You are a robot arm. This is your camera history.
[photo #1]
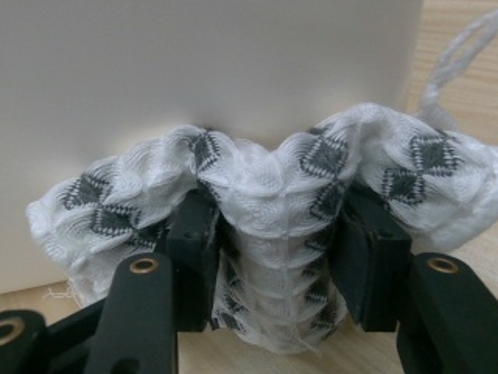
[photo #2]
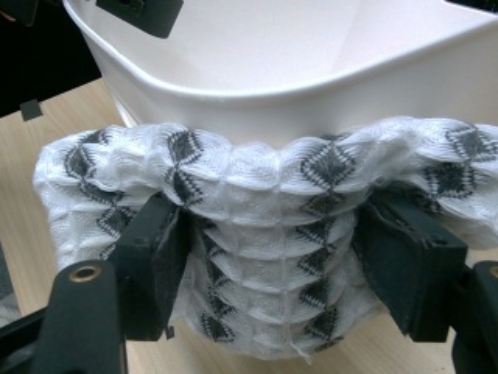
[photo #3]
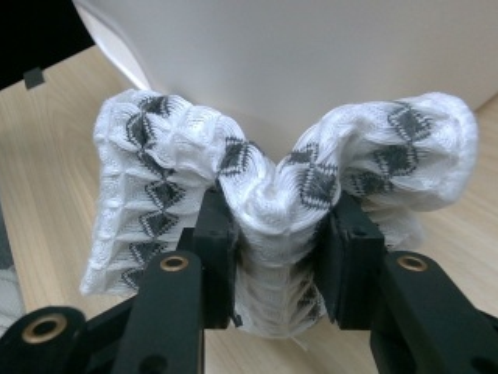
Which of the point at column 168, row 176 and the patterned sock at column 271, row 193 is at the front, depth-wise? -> The patterned sock at column 271, row 193 is closer to the camera.
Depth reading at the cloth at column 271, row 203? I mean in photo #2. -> Its depth is about 7.6 centimeters.
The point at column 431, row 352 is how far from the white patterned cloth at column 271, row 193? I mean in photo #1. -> Best guess: 4.4 centimeters.
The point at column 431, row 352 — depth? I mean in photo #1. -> Roughly 6.5 centimeters.
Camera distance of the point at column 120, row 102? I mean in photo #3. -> About 10.8 centimeters.
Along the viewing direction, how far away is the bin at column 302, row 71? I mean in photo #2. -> 28.6 centimeters.
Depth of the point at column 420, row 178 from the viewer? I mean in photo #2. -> Close to 8.4 centimeters.
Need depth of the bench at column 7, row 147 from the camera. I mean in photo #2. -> Its depth is about 33.1 centimeters.
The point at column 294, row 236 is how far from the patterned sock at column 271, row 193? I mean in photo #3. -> approx 1.2 centimeters
